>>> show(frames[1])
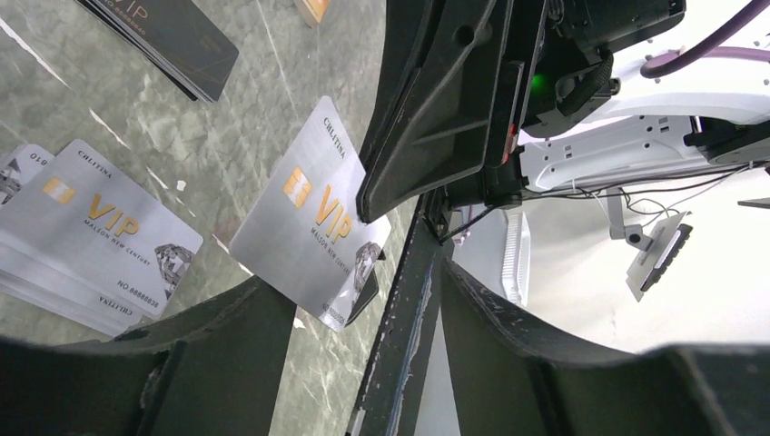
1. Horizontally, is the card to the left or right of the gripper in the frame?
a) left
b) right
a
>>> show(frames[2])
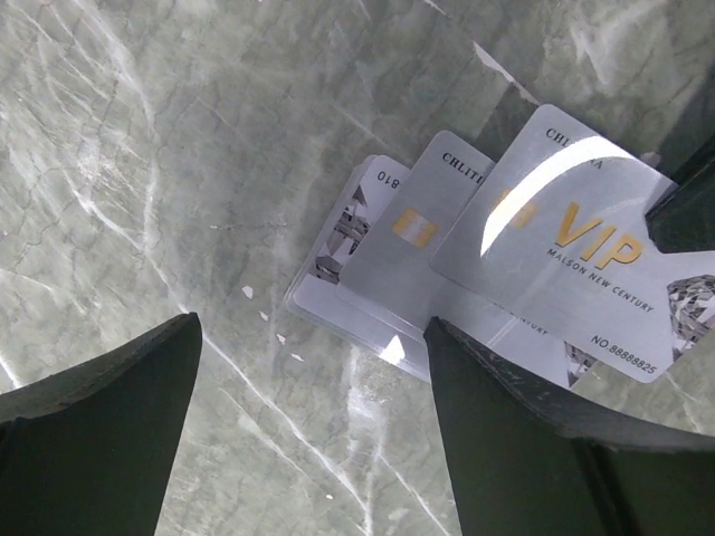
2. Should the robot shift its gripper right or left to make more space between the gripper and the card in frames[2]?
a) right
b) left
b
